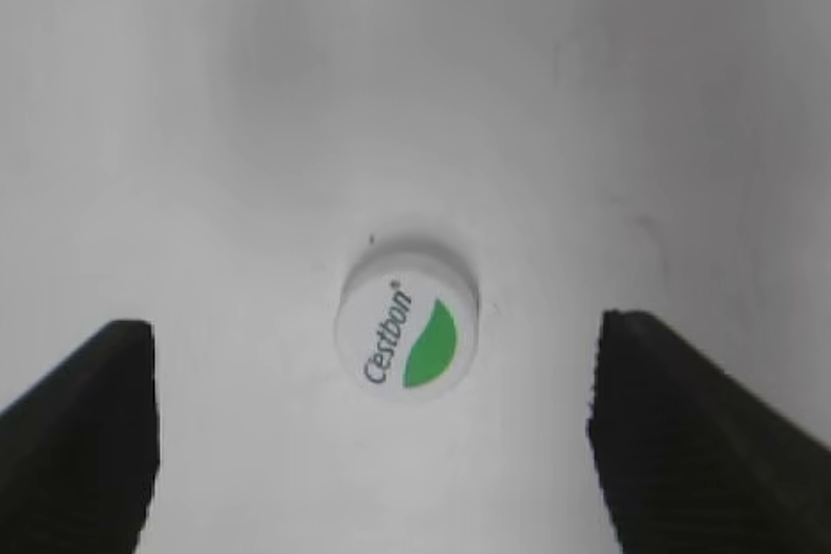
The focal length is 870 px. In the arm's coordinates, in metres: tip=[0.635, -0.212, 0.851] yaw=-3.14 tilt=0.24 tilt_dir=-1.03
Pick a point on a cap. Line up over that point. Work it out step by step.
Cap: at (410, 328)
Spot straight below the gripper: (411, 246)
Gap right in the picture ≈ 0.000 m
Gap up in the picture ≈ -0.017 m
Picture right, in the arm's axes = (cos(yaw), sin(yaw)) = (cos(-3.14), sin(-3.14)) = (-1.000, -0.002)
Picture up, in the arm's axes = (-sin(yaw), cos(yaw)) = (0.002, -1.000)
Move = gap right × picture right + gap up × picture up = 0.000 × (-1.000, -0.002) + (-0.017) × (0.002, -1.000) = (0.000, 0.017) m
Goal = tip + move = (0.635, -0.212) + (0.000, 0.017) = (0.635, -0.195) m
Distance to move = √(0.000² + 0.017²) = 0.017 m
Lined up before moving (within 0.02 m)? 0.017 < 0.02, so yes
